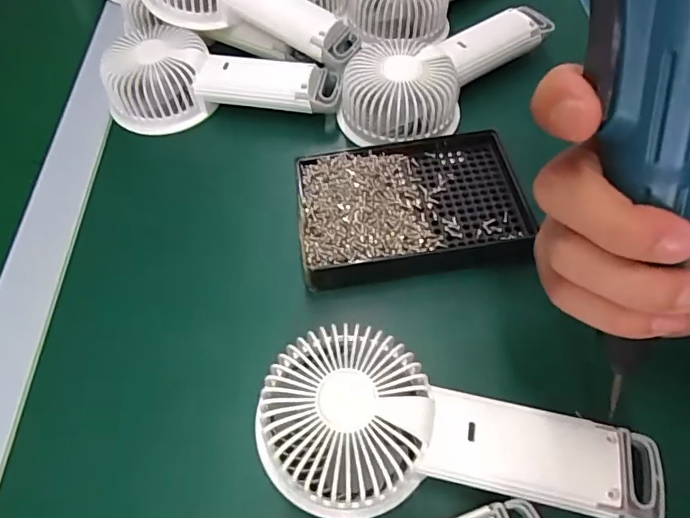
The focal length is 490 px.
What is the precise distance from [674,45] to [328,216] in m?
0.191

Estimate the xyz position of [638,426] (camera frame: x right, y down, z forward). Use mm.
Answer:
(159, 90, 267)

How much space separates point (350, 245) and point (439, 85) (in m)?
0.135

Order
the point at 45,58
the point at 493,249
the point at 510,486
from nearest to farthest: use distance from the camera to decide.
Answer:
the point at 510,486, the point at 493,249, the point at 45,58

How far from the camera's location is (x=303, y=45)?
0.365 m

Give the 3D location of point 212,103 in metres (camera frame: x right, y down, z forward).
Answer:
(-0.100, -0.118, 0.371)

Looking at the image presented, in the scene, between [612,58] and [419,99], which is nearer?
[612,58]

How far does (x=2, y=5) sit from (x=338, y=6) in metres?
1.072

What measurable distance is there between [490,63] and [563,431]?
0.266 metres

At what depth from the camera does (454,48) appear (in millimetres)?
360

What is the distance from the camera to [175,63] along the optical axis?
13.96 inches

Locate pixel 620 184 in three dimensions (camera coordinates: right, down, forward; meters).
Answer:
(0.094, -0.025, 0.168)

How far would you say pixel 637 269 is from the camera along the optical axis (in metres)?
0.167

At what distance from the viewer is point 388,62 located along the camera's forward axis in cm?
34.4

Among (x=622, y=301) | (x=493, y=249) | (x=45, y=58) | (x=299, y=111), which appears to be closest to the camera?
(x=622, y=301)

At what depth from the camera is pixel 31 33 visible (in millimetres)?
1162

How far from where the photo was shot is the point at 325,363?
0.229m

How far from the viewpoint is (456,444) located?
21.9 centimetres

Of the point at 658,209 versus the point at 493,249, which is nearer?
the point at 658,209

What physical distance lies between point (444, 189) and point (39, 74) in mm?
1308

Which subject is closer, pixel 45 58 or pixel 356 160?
pixel 356 160

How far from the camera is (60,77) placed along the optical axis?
1264 millimetres

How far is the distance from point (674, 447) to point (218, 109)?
14.25 inches
